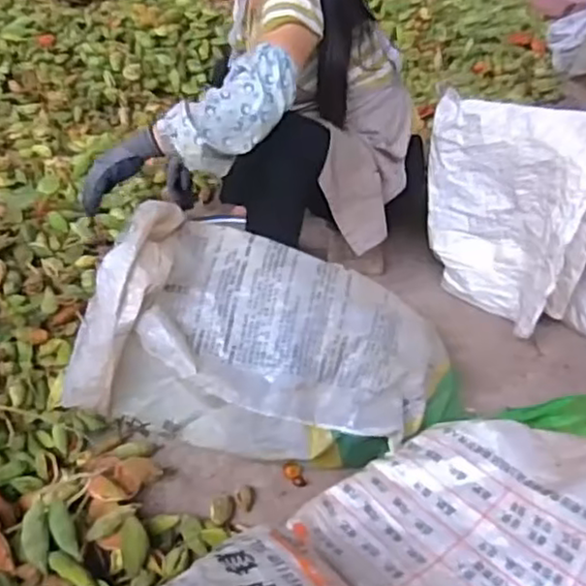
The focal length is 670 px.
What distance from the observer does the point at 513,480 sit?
3.090ft

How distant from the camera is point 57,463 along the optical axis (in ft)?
3.673

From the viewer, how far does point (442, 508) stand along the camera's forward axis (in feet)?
3.169

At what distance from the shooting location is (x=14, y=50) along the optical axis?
2380mm

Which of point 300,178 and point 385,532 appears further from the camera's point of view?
point 300,178

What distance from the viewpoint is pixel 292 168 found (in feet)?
4.605

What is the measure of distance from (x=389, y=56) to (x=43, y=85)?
1433 millimetres

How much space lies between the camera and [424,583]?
864 millimetres

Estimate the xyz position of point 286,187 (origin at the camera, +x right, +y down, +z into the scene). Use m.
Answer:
(-0.019, -0.213, 1.409)

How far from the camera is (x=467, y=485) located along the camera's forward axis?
0.978 metres

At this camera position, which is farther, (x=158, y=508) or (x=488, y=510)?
(x=158, y=508)

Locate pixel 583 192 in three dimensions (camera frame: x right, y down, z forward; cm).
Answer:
(51.9, -17.5, 126.6)

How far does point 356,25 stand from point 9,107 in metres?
1.418

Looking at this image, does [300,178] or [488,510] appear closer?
[488,510]

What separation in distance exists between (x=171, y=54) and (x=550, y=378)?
2028mm

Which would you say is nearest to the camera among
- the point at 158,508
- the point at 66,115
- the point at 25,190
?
the point at 158,508

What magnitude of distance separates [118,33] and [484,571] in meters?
2.443

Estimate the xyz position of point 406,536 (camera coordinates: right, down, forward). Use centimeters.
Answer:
(15.8, 34.7, 93.7)

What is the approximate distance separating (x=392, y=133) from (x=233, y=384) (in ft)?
2.306

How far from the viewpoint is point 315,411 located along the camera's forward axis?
107.1 cm

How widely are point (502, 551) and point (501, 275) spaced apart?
738 mm

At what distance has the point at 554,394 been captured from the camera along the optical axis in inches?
51.96

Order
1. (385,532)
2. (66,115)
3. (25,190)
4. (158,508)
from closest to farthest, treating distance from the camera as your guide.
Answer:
(385,532), (158,508), (25,190), (66,115)
